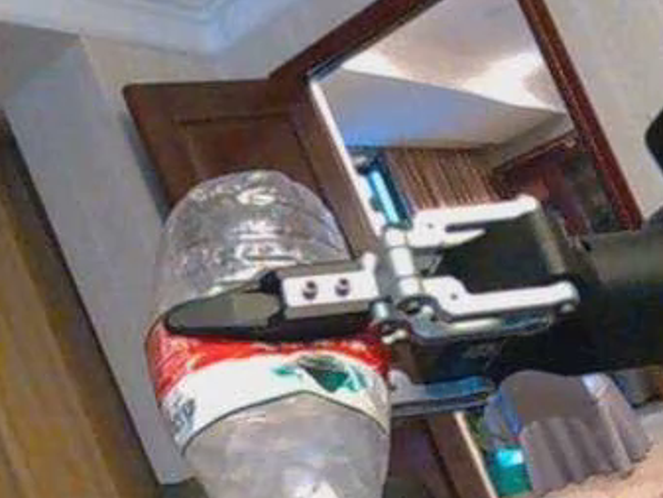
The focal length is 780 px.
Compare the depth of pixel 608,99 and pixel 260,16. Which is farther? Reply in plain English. That would be pixel 260,16.
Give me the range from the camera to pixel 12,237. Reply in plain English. Somewhere near 2.75 meters.
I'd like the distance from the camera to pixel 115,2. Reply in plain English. Roughly 2.51 meters from the viewpoint.
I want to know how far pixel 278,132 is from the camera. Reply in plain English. Pixel 278,132 sits about 2.57 meters away.
